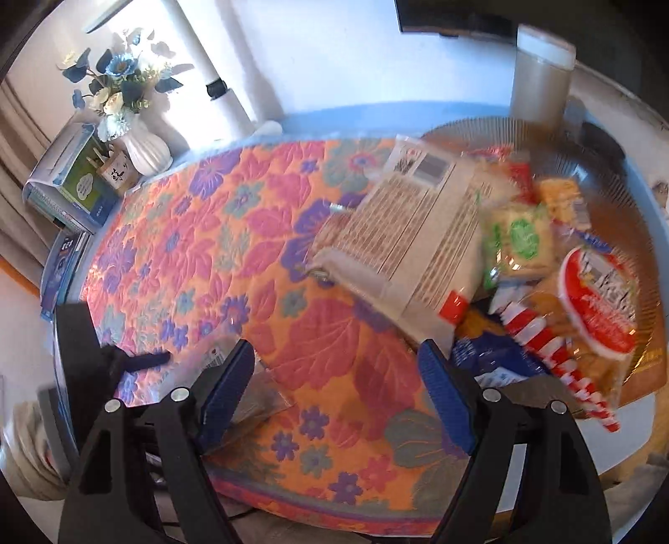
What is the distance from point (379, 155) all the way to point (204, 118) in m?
0.413

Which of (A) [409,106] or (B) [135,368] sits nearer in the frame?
(B) [135,368]

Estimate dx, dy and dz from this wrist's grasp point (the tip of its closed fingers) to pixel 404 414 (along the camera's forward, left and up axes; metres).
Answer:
(0.050, -0.055, -0.074)

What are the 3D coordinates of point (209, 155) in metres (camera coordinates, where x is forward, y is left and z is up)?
(0.400, 0.231, 0.222)

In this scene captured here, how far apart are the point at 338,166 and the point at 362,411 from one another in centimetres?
28.6

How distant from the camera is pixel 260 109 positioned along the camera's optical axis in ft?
1.413

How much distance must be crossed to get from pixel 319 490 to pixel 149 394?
234mm

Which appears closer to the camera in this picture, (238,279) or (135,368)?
(135,368)

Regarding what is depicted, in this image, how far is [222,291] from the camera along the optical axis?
0.912 feet

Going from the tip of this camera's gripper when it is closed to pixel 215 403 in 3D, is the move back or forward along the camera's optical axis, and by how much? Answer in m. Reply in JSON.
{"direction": "back", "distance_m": 0.058}

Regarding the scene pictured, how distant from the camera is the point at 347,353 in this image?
216 mm

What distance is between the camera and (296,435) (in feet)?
0.628

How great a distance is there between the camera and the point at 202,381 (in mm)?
78

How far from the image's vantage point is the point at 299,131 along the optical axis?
397 mm

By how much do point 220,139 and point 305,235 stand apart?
409 millimetres

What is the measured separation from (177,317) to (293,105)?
42.7 centimetres

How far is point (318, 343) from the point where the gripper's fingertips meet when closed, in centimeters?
10.0

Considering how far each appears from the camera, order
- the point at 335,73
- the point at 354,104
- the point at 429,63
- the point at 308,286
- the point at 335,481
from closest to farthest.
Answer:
the point at 335,481, the point at 308,286, the point at 429,63, the point at 335,73, the point at 354,104

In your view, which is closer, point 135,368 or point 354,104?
point 135,368

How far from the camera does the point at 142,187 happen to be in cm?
47.9

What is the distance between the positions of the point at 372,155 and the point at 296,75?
238 millimetres

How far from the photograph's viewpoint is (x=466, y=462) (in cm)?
14.5

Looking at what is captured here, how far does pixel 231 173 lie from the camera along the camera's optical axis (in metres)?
0.362

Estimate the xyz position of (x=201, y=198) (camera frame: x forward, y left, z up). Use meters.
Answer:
(0.372, 0.218, 0.127)

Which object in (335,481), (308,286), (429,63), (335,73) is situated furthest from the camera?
(335,73)

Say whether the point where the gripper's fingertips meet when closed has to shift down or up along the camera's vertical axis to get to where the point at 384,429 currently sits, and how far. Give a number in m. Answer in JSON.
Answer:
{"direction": "down", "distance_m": 0.086}

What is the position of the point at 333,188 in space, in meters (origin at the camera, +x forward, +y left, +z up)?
(0.305, 0.001, 0.108)
